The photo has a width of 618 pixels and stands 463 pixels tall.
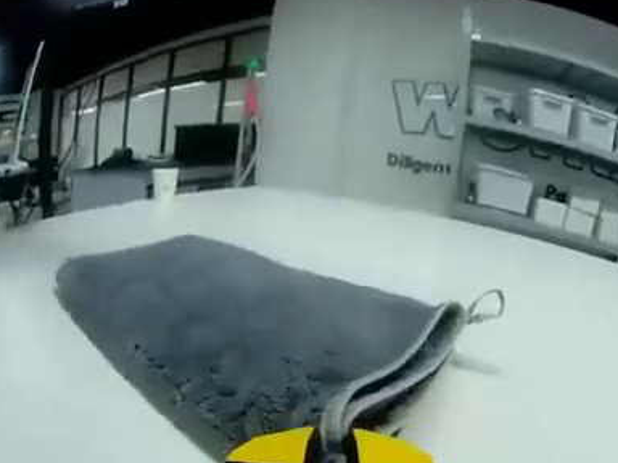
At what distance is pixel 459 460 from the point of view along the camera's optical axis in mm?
129

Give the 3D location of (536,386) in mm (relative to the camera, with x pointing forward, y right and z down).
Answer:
(183, 163, 105)

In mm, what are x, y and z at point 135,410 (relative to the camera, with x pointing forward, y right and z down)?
(147, -95, 93)

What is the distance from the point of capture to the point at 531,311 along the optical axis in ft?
0.99

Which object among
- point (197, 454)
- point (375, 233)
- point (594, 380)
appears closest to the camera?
point (197, 454)

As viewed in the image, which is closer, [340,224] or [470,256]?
[470,256]

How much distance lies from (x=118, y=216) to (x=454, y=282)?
0.54m

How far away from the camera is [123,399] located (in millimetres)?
152

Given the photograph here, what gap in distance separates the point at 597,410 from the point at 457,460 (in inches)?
5.21

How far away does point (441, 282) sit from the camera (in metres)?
0.36

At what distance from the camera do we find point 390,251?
1.471 ft

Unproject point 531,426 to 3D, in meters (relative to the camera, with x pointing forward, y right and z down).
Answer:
(0.146, 0.134, 0.113)

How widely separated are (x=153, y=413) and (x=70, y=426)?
50mm

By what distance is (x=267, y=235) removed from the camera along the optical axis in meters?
0.47

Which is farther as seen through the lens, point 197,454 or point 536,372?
point 536,372

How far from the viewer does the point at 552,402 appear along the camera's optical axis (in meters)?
0.17

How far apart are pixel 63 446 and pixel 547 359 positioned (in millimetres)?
340

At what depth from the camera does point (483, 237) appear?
1.969 ft

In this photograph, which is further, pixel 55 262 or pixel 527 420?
pixel 55 262

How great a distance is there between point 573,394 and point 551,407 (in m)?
0.03

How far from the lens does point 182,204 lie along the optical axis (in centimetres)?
63.2

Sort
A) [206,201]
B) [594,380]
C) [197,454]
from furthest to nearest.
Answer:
[206,201]
[594,380]
[197,454]

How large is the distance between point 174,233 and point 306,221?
21.9 centimetres
